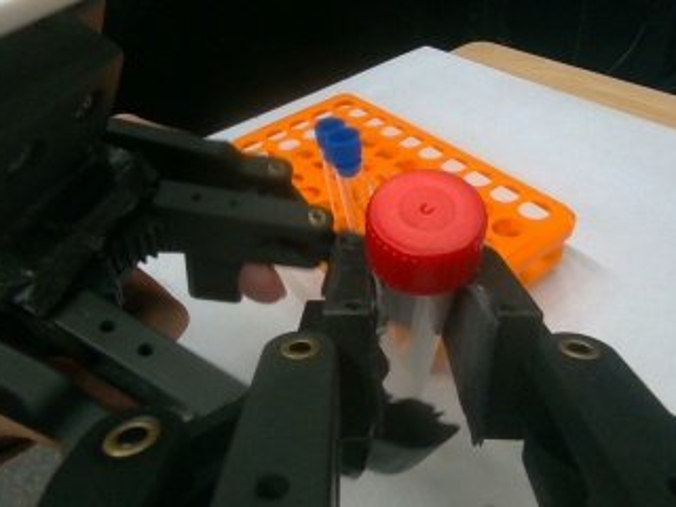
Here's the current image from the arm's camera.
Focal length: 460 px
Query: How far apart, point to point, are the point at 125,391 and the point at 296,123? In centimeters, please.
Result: 31.9 centimeters.
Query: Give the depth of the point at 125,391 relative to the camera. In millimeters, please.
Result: 105 millimeters.
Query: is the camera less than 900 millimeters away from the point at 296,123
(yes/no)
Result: Yes.
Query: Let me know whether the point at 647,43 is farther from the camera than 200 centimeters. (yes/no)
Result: No.
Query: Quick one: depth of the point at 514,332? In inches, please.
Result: 2.7 inches.
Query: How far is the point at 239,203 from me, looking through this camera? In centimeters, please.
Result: 13.0 centimeters.
